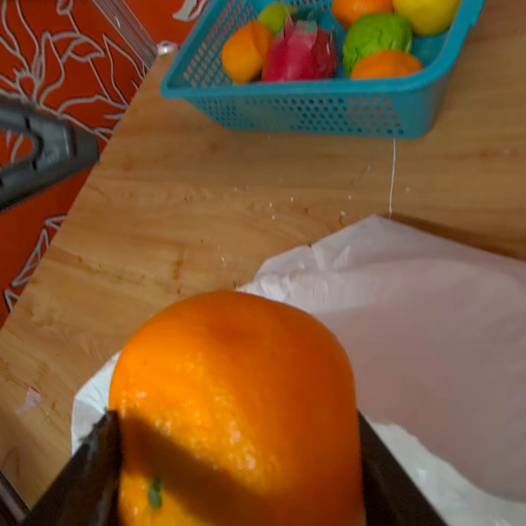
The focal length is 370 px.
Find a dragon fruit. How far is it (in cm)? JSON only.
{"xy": [300, 58], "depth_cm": 40.1}
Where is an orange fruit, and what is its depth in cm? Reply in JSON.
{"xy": [231, 390], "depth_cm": 7.2}
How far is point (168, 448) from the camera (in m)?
0.074
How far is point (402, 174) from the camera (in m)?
0.361
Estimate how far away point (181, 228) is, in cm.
49.4
